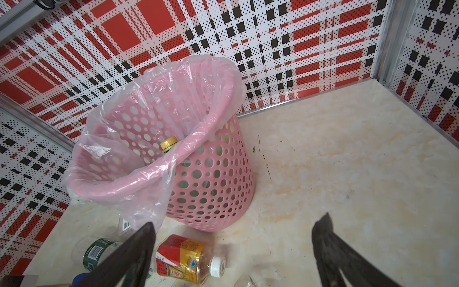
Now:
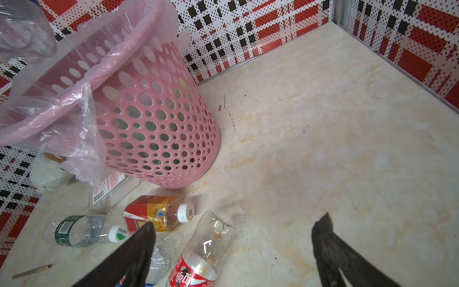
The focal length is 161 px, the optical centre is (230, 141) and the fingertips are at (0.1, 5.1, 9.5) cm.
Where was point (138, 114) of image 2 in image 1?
[199, 175]
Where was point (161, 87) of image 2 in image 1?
[222, 149]
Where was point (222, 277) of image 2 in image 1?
out of view
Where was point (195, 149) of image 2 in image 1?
[235, 199]
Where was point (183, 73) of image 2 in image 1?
[238, 129]
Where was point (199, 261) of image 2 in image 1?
out of view
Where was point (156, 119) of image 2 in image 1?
[212, 178]
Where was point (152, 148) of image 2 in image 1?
[201, 202]
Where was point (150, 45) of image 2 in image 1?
[225, 119]
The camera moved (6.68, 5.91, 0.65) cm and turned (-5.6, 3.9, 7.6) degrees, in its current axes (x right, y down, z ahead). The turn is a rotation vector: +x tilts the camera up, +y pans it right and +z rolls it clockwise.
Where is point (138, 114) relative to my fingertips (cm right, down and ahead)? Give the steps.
Same point in image 1: (199, 175)
Lens distortion: small
Without the rotation = (199, 175) rotated by (5.6, -3.9, -7.6) degrees = (192, 164)
Parallax in x = 192 - 138 = 54 px
Pixels from centre = 192 - 230 = -38 px
Depth = (focal length * move right - pixels from centre * move ahead) / parallax = (161 * 6.68 - (-38) * 0.65) / 54 = (1075.48 - (-24.7)) / 54 = 1100.18 / 54 = 20.4 cm
Right of the camera ≈ -11.7 cm
Down from the camera ≈ -3.2 cm
From the fingertips = (right, down, depth) - fingertips = (-11.7, -3.2, 20.4) - (0.1, 5.1, 9.5) = (-11.8, -8.3, 10.9) cm
If I closed now, would that point be between the fingertips? no
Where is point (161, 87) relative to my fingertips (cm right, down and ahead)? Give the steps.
Same point in image 1: (222, 149)
Lens distortion: small
Without the rotation = (222, 149) rotated by (5.6, -3.9, -7.6) degrees = (211, 135)
Parallax in x = 211 - 161 = 50 px
Pixels from centre = 211 - 230 = -19 px
Depth = (focal length * move right - pixels from centre * move ahead) / parallax = (161 * 6.68 - (-19) * 0.65) / 50 = (1075.48 - (-12.35)) / 50 = 1087.83 / 50 = 21.8 cm
Right of the camera ≈ -9.4 cm
Down from the camera ≈ -6.9 cm
From the fingertips = (right, down, depth) - fingertips = (-9.4, -6.9, 21.8) - (0.1, 5.1, 9.5) = (-9.5, -12.0, 12.3) cm
If I closed now, would that point be between the fingertips? no
